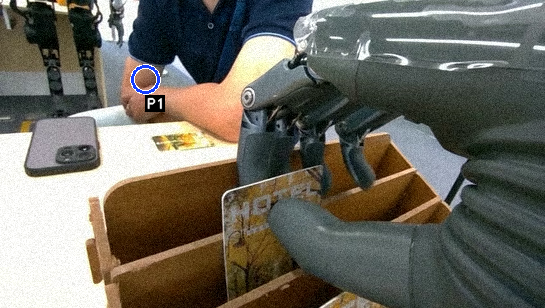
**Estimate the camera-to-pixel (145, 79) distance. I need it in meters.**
0.786

